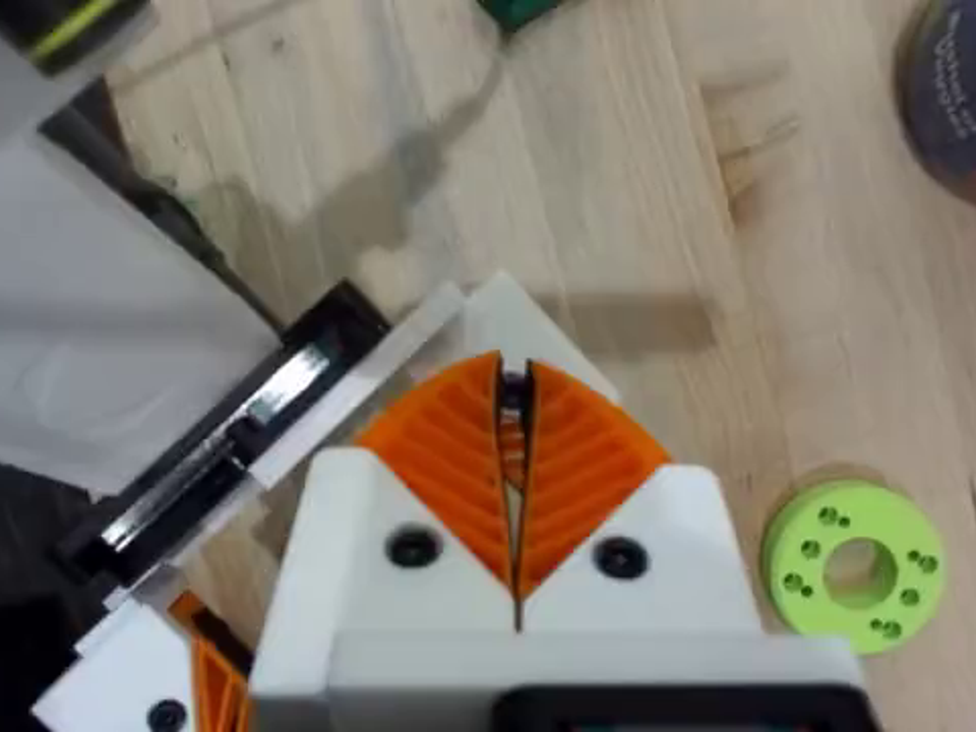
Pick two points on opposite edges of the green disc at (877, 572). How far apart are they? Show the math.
Actual size ≈ 9.0 cm
Opposite edges: (768, 536), (939, 593)
Size in pixels = √((939 - 768)² + (593 - 536)²) = 180 px
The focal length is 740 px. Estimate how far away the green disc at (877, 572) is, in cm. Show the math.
Distance = focal length · actual size / size in pixels = 740 · 9.0 / 180 = 37.0 cm
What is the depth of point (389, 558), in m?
0.120
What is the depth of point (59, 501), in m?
1.300
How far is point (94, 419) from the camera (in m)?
0.160
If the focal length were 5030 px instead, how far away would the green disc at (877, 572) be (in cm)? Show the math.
Distance = focal length · actual size / size in pixels = 5030 · 9.0 / 180 = 251.5 cm
